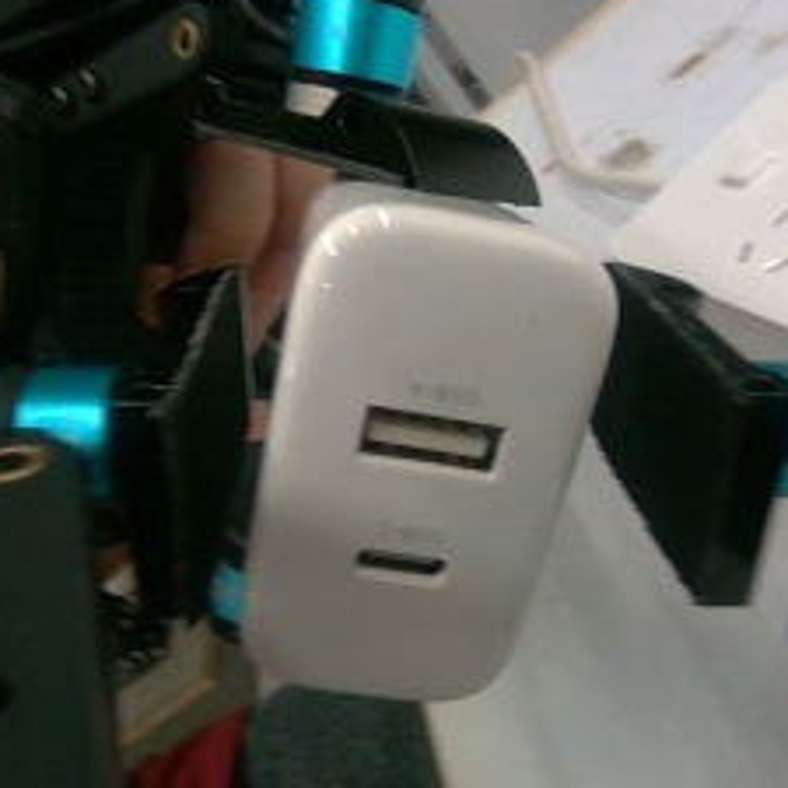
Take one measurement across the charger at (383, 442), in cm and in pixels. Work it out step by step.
Physical span ≈ 3.1 cm
Edges: (273, 423), (569, 476)
Span in the image = √((569 − 273)² + (476 − 423)²) = 301 px
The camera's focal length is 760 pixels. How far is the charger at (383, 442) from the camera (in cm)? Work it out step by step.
Distance from the camera = focal length × physical span / span in the image = 760 × 3.1 / 301 = 7.8 cm
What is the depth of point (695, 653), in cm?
17.2
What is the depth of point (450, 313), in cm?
7.3
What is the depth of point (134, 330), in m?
0.157
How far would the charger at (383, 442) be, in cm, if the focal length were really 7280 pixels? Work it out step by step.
Distance from the camera = focal length × physical span / span in the image = 7280 × 3.1 / 301 = 75.0 cm
